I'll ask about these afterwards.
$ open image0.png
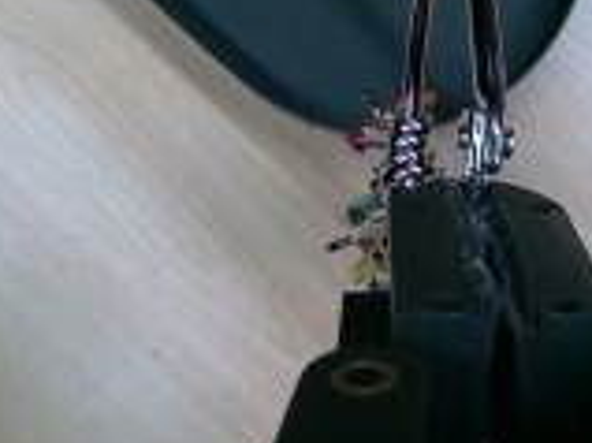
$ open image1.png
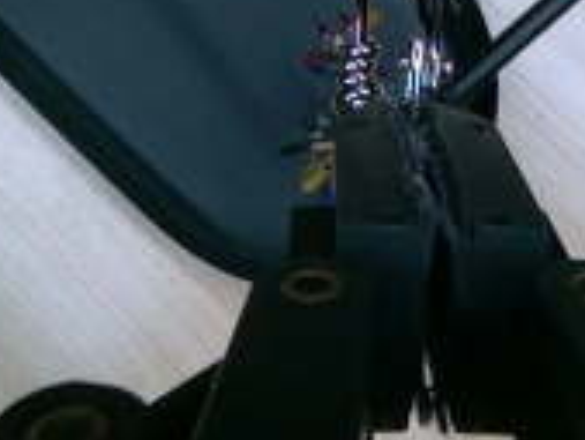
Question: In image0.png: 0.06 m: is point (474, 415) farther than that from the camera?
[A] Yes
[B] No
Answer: A

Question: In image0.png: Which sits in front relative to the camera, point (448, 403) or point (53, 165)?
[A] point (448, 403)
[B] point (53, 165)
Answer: A

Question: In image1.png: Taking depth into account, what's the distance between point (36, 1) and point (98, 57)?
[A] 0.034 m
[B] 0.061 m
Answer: A

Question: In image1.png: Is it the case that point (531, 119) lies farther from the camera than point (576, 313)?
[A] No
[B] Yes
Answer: B

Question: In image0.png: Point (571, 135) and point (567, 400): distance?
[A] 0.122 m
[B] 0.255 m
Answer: B

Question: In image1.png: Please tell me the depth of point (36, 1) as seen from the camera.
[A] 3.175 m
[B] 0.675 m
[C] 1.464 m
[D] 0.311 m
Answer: D

